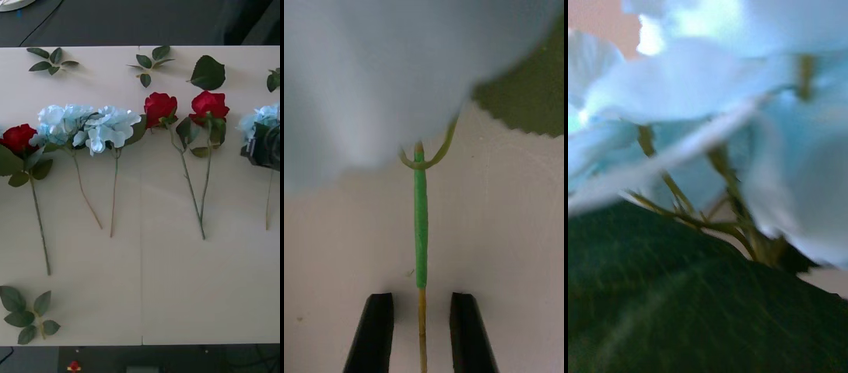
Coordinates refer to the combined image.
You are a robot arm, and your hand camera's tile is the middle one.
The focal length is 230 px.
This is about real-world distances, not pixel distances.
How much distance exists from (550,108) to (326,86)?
3.60 inches

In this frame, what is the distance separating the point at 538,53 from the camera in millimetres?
89

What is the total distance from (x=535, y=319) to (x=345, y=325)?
0.088m

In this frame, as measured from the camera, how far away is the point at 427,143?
95 millimetres

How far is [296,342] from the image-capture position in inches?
4.29

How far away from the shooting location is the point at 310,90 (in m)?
0.093

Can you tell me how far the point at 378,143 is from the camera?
0.096 metres

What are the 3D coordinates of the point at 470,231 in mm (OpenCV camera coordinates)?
(21, 19, 99)

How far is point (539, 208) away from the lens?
3.84 inches

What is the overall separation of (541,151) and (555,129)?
0.010 m

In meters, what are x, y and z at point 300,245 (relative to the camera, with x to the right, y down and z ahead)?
(-0.055, 0.027, 0.102)

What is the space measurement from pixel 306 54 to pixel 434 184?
73mm

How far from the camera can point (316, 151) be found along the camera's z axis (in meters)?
0.097

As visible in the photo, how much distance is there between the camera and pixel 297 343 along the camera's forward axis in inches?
4.29
